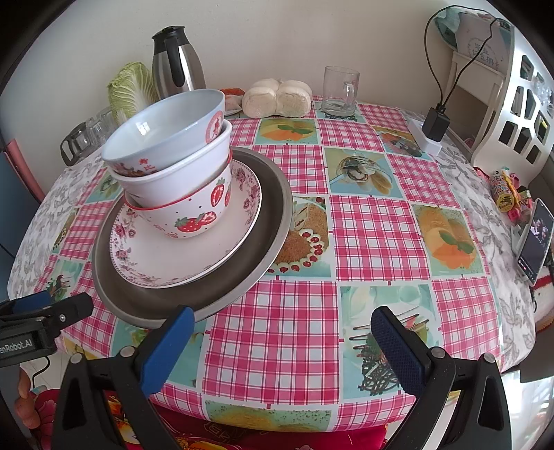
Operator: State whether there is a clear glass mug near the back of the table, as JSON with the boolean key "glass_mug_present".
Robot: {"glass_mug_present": true}
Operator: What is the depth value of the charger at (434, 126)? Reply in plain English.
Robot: By my estimate, the charger at (434, 126) is 302 millimeters from the camera.
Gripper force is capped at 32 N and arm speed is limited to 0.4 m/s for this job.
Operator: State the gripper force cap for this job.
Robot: 32 N
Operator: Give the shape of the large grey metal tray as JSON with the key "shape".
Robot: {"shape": "round"}
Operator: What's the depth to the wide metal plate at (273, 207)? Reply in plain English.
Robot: The depth of the wide metal plate at (273, 207) is 191 millimeters.
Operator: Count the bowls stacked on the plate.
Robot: Three bowls
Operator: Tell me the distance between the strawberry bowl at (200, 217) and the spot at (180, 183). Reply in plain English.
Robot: Measured point to point, the strawberry bowl at (200, 217) and the spot at (180, 183) are 45 millimeters apart.
